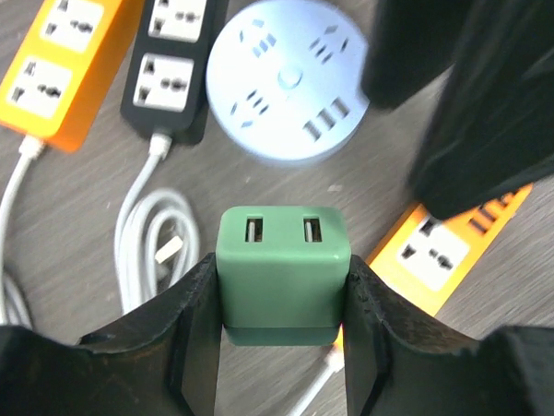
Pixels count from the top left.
(1) Would you mind estimating how wide the green plastic USB plug seen at x=282, y=244 is?
A) 5.6 cm
B) 3.7 cm
C) 2.5 cm
D) 8.3 cm
Solution: B
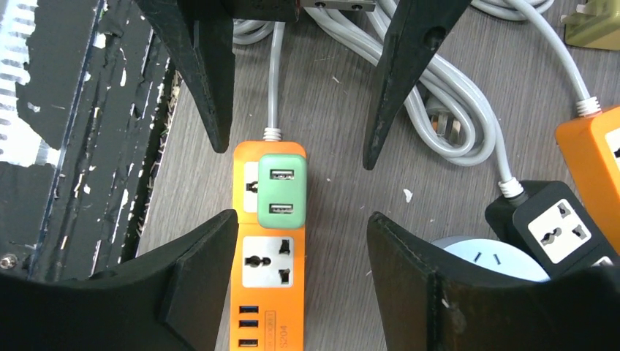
(2) Would you mind estimating how wide the green USB plug is?
A) 3.9 cm
B) 2.5 cm
Solution: B
